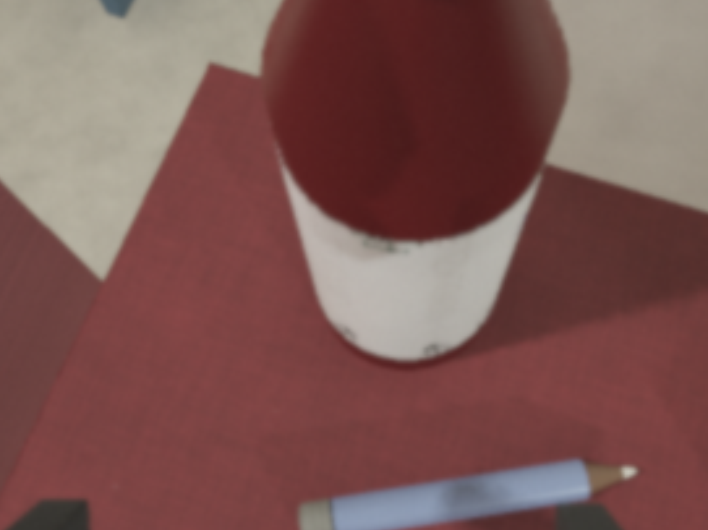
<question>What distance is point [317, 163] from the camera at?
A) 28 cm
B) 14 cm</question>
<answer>B</answer>
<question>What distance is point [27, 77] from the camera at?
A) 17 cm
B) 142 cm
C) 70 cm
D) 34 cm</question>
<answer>B</answer>
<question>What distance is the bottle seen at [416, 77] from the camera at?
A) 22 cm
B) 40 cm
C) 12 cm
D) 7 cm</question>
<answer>C</answer>
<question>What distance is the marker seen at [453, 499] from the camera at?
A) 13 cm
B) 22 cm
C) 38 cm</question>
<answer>B</answer>
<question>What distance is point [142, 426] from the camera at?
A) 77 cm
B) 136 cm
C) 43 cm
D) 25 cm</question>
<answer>D</answer>
